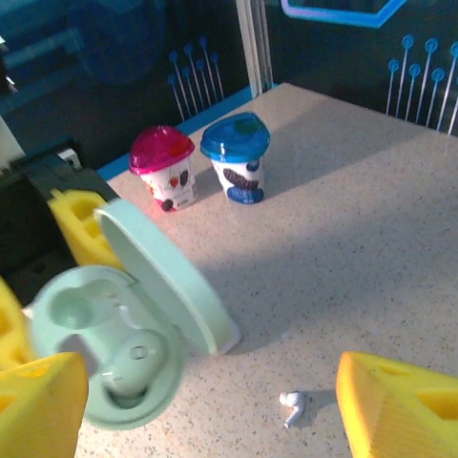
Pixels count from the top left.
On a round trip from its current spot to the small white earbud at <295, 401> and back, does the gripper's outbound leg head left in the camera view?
no
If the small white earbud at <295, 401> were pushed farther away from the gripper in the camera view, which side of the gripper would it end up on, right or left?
right
